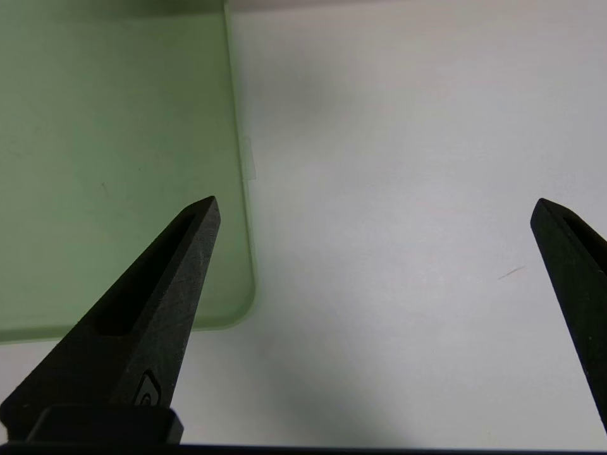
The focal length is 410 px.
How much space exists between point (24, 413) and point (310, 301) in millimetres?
271

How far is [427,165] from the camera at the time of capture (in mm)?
303

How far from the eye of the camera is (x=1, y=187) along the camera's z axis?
0.32 meters

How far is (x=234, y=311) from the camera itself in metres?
0.33

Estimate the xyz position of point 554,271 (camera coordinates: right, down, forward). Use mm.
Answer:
(66, 11, 102)

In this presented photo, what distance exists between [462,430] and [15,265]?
38.7 centimetres

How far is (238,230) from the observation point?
0.32 metres

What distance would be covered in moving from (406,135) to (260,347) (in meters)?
0.20

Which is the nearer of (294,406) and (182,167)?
(182,167)

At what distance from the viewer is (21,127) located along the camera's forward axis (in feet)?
1.03

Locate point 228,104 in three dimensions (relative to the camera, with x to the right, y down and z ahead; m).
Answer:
(-0.053, -0.089, 0.303)

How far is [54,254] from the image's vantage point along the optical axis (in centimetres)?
33.0

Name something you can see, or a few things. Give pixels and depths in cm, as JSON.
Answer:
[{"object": "green tray", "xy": [88, 158], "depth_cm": 31.5}]

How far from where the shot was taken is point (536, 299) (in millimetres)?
317

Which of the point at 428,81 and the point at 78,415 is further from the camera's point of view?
the point at 428,81

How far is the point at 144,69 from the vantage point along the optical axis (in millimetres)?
301

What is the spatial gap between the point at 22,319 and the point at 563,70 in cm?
45.7

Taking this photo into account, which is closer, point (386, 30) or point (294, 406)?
point (386, 30)
